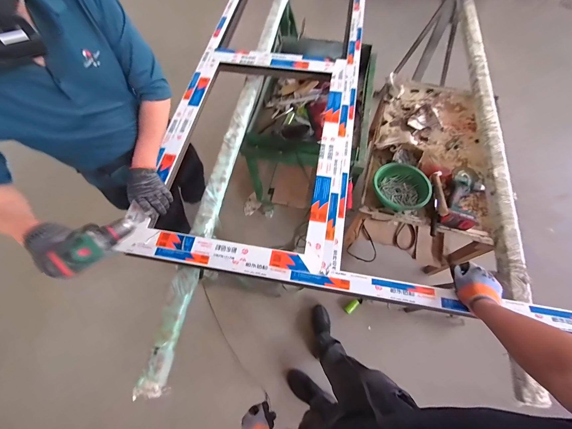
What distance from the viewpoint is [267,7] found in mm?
1495

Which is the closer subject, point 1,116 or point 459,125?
point 1,116

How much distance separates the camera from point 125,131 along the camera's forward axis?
2.290 feet

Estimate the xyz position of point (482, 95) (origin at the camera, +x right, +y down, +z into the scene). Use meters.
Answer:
(0.771, -0.468, 1.004)

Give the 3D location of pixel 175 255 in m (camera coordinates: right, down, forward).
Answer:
(-0.303, 0.114, 0.705)

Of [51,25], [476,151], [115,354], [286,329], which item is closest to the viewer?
[51,25]

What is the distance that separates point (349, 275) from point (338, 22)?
6.501ft

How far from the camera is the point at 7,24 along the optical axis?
0.33m

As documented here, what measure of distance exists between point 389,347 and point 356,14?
156.7 centimetres

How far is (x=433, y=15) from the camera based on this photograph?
1.55 m

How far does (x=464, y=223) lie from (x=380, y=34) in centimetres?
143.2

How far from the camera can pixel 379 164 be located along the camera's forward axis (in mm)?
1167

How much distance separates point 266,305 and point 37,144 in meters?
1.24

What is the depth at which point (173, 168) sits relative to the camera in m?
0.84

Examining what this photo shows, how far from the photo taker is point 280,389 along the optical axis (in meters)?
1.39

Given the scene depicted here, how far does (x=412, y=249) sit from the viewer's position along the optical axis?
1.36 metres

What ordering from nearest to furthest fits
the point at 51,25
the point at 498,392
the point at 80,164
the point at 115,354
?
1. the point at 51,25
2. the point at 80,164
3. the point at 498,392
4. the point at 115,354

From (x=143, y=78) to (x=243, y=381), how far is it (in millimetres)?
1478

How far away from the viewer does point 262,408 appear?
643mm

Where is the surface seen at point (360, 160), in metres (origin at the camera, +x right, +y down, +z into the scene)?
(0.306, -0.222, 1.054)

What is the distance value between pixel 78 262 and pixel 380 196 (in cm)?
96.0

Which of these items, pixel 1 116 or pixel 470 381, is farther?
pixel 470 381

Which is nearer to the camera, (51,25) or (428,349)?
(51,25)
